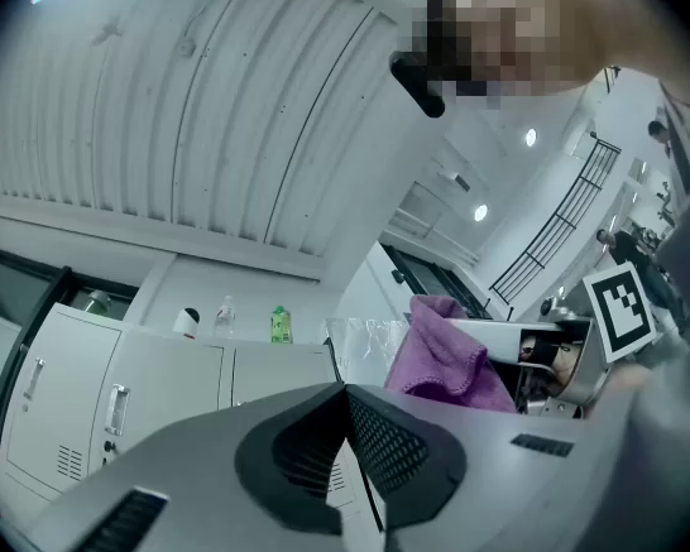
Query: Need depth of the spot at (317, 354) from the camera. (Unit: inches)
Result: 22.1
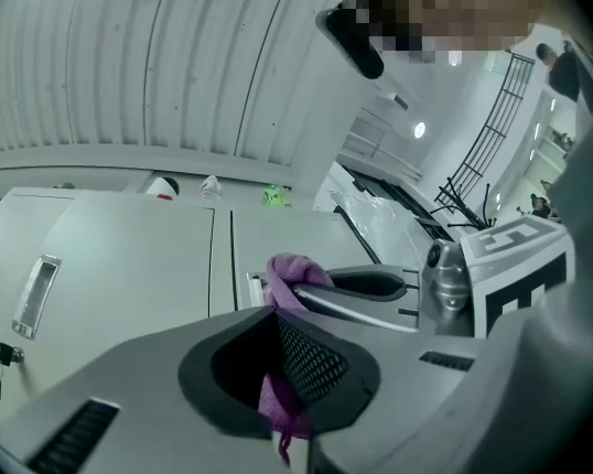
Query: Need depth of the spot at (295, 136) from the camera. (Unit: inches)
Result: 47.4
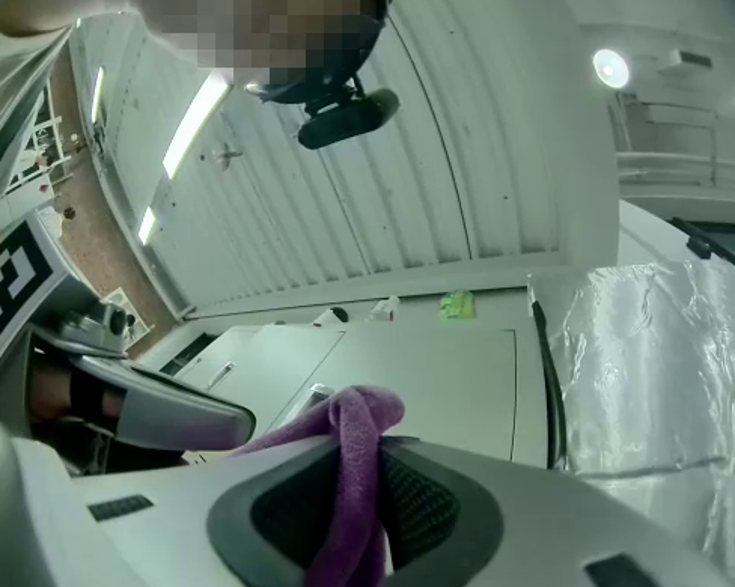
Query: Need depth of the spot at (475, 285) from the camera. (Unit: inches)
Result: 45.9
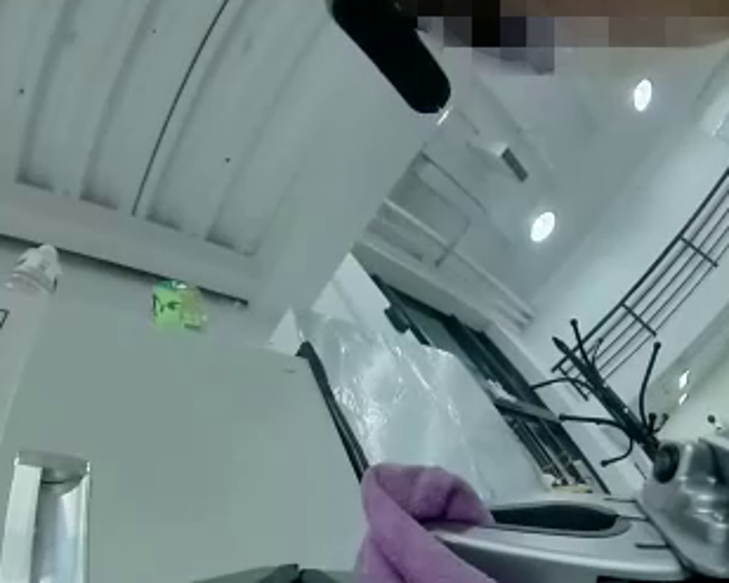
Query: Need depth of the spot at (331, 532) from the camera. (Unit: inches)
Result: 9.1
